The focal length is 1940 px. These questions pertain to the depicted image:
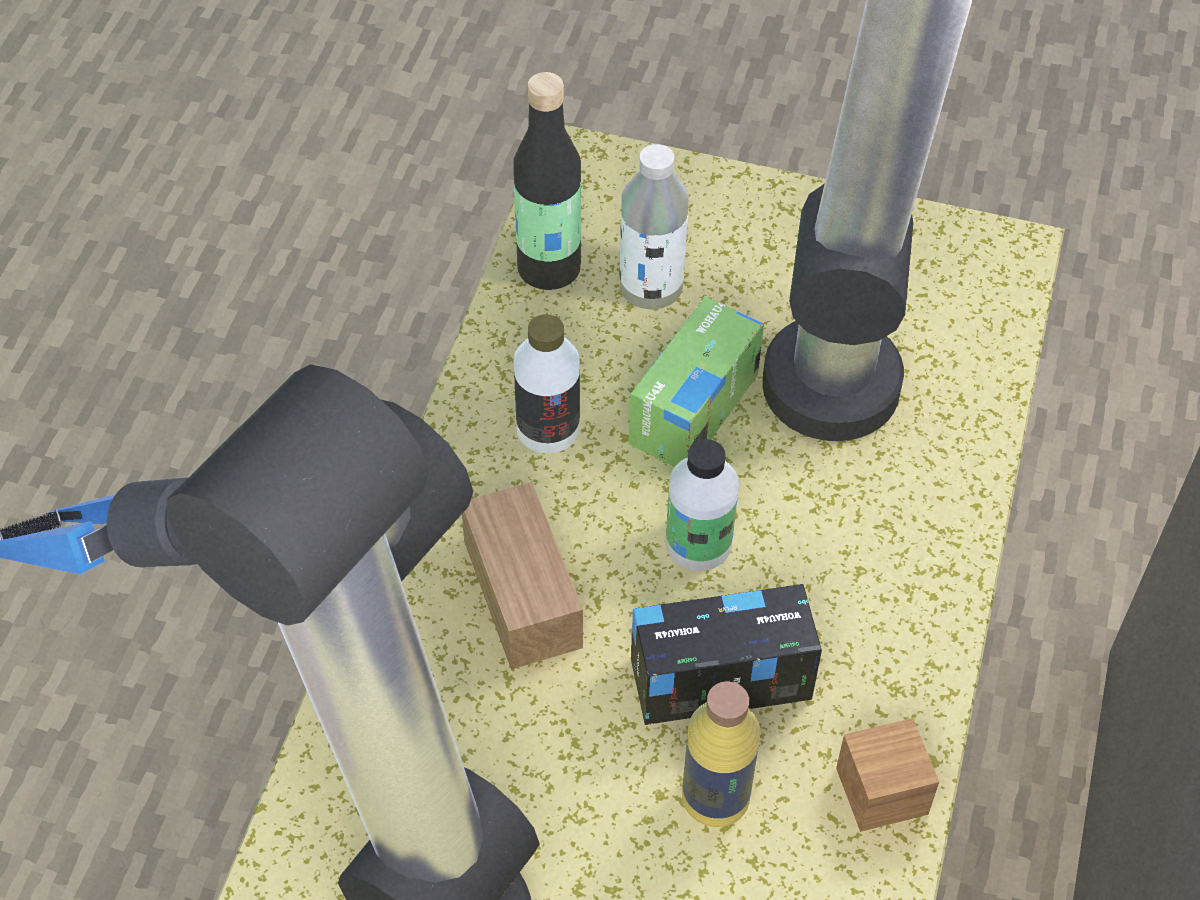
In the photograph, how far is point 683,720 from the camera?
1546 millimetres

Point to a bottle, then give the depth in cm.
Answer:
(701,507), 155.6 cm

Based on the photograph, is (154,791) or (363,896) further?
(154,791)

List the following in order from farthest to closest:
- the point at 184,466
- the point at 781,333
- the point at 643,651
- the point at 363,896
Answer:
the point at 184,466, the point at 781,333, the point at 643,651, the point at 363,896

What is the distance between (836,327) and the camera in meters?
1.598

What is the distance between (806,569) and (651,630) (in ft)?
0.624

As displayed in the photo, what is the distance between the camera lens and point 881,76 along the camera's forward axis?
1398 mm

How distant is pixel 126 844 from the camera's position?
2262 mm

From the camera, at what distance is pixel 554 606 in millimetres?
1537

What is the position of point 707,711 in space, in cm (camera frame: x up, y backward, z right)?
(-18.7, -138.9, 7.7)

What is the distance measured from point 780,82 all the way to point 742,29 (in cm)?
13.3

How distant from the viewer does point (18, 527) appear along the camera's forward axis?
4.553 feet

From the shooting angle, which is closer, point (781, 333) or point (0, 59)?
point (781, 333)

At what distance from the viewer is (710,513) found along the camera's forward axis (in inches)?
61.44

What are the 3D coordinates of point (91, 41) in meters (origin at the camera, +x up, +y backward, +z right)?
(0.646, -3.066, -0.805)

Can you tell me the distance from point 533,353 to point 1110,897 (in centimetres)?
85.6

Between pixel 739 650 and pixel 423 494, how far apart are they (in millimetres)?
404

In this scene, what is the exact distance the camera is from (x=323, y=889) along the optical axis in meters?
1.459
